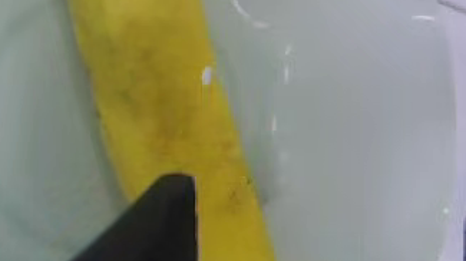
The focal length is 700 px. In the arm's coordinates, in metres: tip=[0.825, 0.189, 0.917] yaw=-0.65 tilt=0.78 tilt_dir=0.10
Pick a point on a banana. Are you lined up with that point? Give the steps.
Banana: pixel (139, 22)
Spot straight below the gripper: (88, 179)
Error right in the picture ~ 0.001 m
Error up in the picture ~ 0.046 m
Picture right, in the arm's axes = (cos(yaw), sin(yaw)) = (cos(-0.65), sin(-0.65)) = (0.796, -0.605)
Picture up, in the arm's axes = (-sin(yaw), cos(yaw)) = (0.605, 0.796)
Move = error right * picture right + error up * picture up = 0.001 * (0.796, -0.605) + 0.046 * (0.605, 0.796) = (0.029, 0.036) m
New position = tip + move = (0.825, 0.189) + (0.029, 0.036) = (0.854, 0.225) m
Length of the move = sqrt(0.029**2 + 0.036**2) = 0.046 m
Lined up (within 0.02 m)? 0.046 >= 0.02, so no
